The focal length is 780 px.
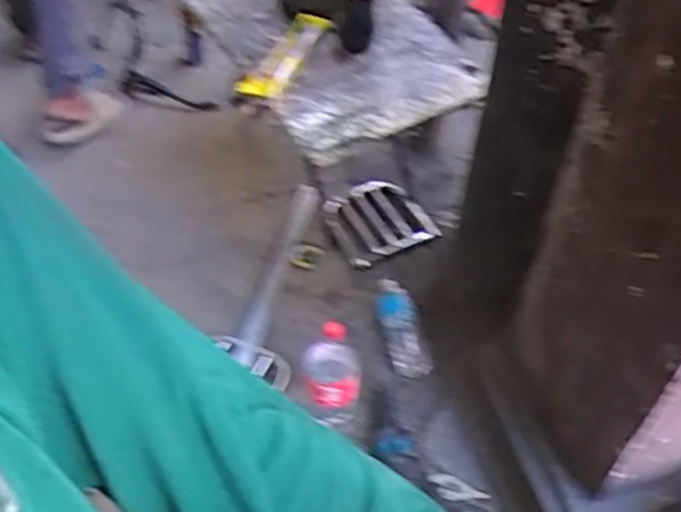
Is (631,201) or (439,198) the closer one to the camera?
(631,201)

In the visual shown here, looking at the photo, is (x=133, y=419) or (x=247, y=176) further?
(x=247, y=176)

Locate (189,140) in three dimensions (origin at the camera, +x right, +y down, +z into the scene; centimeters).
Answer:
(-42.9, -32.8, 233.4)

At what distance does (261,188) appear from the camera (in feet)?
6.850

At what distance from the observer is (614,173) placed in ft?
3.762

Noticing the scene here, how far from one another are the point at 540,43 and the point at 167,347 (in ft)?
3.431

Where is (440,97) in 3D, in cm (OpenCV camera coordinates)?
(21.9, -33.9, 171.4)

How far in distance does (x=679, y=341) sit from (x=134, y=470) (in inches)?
34.72

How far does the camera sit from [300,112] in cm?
168.3

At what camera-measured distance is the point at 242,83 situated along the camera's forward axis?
1.756 meters

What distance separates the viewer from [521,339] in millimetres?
1614

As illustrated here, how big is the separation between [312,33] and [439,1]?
0.969 m

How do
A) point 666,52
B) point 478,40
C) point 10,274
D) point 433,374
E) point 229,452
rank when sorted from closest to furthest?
point 10,274 → point 229,452 → point 666,52 → point 433,374 → point 478,40

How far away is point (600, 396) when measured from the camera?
134.0 cm

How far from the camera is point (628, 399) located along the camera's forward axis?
1.243m

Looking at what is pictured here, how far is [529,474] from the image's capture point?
151.6 centimetres

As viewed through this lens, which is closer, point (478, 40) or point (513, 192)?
point (513, 192)

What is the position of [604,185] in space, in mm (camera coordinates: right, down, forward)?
(401, -107, 1172)

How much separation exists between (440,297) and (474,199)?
309mm

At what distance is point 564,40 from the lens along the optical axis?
1238 mm

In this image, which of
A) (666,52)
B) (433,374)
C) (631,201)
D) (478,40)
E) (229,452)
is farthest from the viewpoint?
(478,40)

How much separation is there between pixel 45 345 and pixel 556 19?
108.6 cm

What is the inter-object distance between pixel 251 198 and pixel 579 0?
43.62 inches
